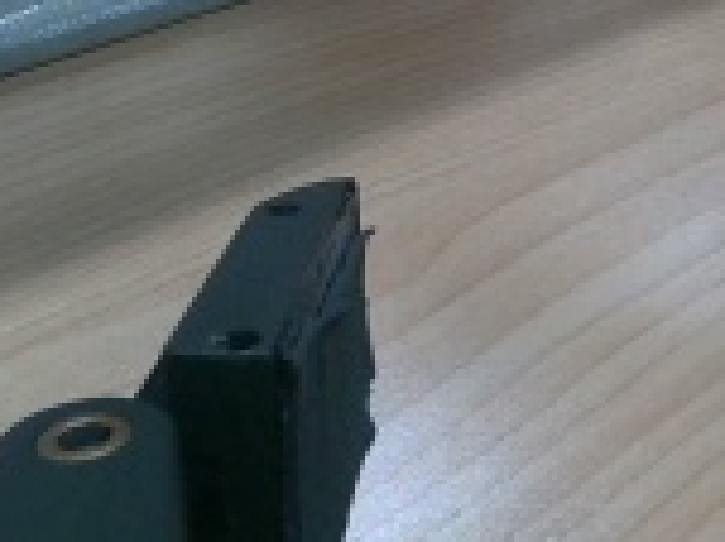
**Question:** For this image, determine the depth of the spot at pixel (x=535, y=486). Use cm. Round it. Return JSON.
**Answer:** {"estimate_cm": 17}

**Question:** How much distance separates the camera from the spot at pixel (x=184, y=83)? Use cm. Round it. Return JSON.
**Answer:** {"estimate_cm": 21}

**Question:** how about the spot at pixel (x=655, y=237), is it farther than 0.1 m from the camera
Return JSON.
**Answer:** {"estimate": true}

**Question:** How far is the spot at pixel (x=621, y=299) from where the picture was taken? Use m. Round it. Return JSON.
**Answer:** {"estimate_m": 0.20}

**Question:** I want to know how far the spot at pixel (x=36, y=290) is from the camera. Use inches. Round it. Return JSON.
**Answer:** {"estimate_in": 7}

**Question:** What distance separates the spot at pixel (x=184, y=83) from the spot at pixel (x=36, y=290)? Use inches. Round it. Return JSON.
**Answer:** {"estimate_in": 2}

